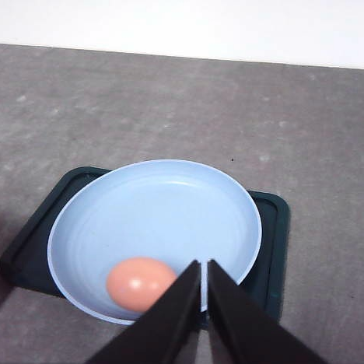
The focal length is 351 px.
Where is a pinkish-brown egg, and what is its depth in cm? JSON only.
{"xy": [139, 282], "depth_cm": 27.9}
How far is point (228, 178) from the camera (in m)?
0.382
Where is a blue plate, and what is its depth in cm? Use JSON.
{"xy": [156, 209], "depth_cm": 38.3}
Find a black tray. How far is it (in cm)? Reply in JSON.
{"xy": [32, 241], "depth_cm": 36.3}
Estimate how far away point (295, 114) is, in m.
0.528
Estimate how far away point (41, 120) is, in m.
0.534
